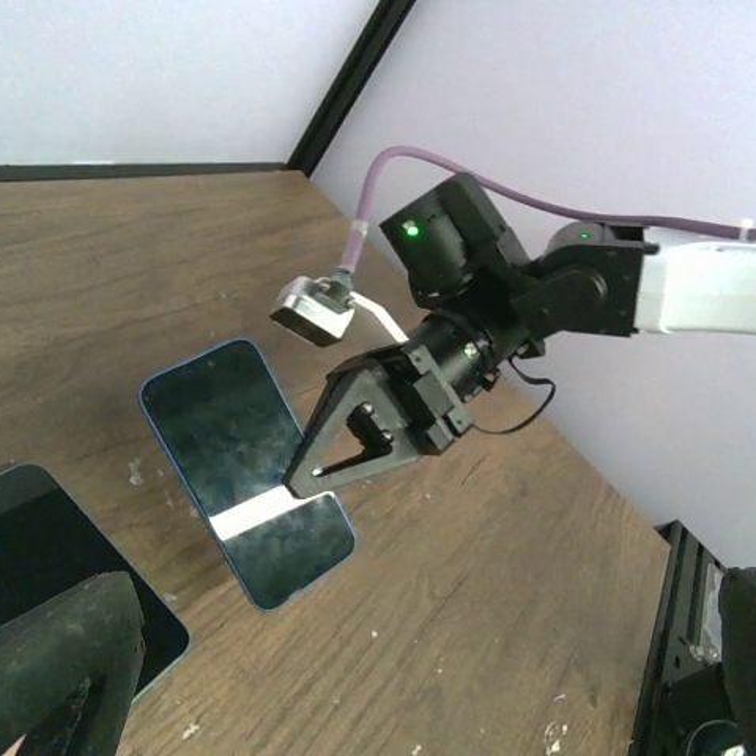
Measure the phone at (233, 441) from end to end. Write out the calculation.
Actual size ≈ 14.8 cm
Opposite edges: (190, 359), (309, 585)
Size in the image = sqrt((309 - 190)^2 + (585 - 359)^2) = 255 px
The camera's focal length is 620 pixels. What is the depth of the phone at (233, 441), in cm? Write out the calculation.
Depth = focal length * actual size / size in the image = 620 * 14.8 / 255 = 36.0 cm
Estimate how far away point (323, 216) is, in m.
0.812
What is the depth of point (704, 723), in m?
0.514
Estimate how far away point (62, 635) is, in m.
0.075
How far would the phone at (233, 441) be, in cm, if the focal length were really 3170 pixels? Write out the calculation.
Depth = focal length * actual size / size in the image = 3170 * 14.8 / 255 = 184.0 cm
